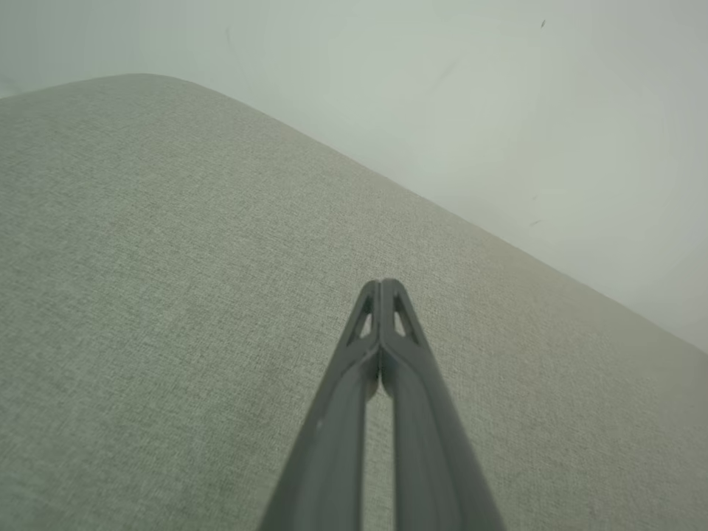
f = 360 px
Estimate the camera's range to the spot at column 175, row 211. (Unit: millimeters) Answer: 250 millimeters
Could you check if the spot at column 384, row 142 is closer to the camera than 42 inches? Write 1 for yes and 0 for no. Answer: 1
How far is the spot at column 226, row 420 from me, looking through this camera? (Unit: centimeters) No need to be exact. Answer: 17 centimeters
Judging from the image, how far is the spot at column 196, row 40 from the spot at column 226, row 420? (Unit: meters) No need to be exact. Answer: 0.62 meters
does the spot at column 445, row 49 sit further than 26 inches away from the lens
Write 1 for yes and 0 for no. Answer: 0
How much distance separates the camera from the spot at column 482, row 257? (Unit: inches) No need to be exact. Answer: 15 inches
